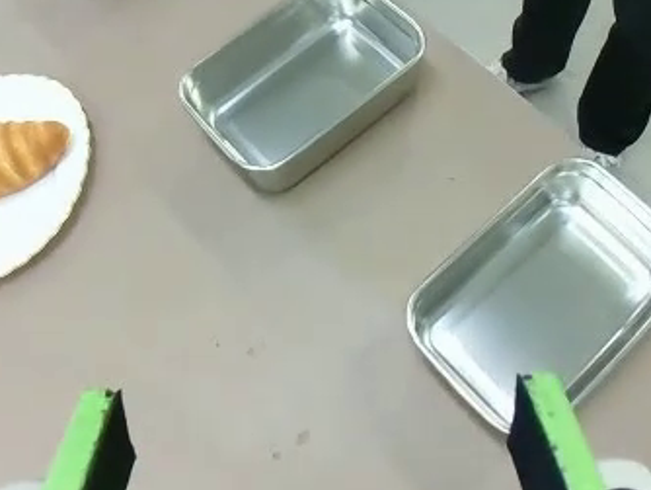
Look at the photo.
(1) Tell me the distance between the camera and the point at <209, 41>. Report lengths in metres. Tell me briefly.
Solution: Depth: 0.626 m.
(2) Tell me the distance from the viewpoint to the point at <398, 217>. Report lengths in metres. Answer in a sentence.
Solution: I'd estimate 0.537 m.
(3) Checking: how far is the point at <497, 262> from my camera right now? Report lengths in metres. Answer in a sentence.
Solution: It's 0.506 m away.
(4) Who's farther from the camera here, the point at <488, 481> or the point at <314, 94>? Answer in a sentence.
Solution: The point at <314, 94> is the more distant one.
(5) Estimate how far from the lens the point at <622, 209> is. Report lengths in metres. Tell me briefly.
Solution: Approximately 0.473 m.
